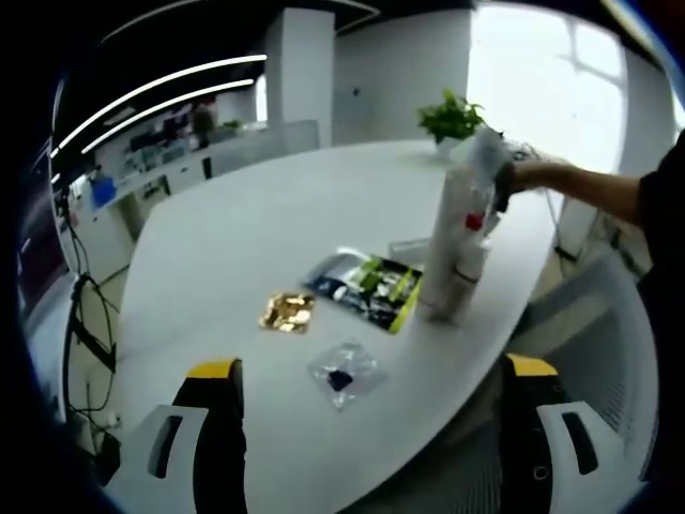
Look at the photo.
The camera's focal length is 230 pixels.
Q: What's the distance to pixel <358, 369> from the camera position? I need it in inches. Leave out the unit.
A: 8.7
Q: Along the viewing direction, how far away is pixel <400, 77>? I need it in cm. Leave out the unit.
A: 205.1
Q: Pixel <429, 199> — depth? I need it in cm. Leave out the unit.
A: 57.5
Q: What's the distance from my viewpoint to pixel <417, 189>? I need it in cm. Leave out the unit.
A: 63.3
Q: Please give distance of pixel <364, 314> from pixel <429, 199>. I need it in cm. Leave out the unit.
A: 41.6
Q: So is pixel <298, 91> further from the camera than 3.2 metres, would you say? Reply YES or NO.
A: NO
